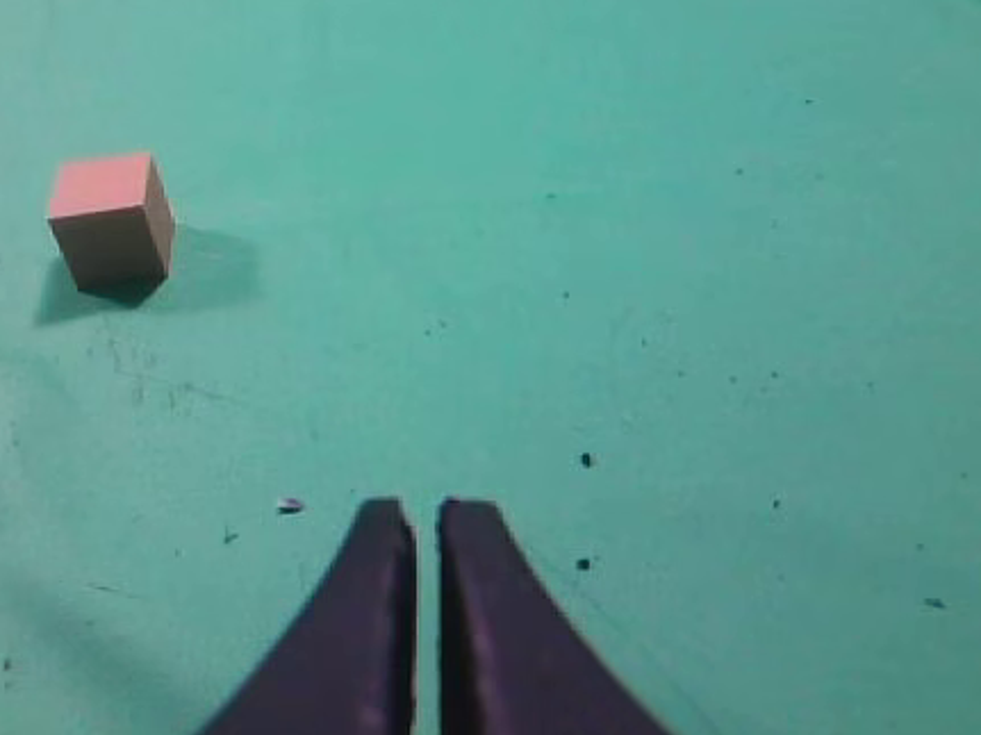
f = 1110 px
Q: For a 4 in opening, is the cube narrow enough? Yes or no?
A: yes
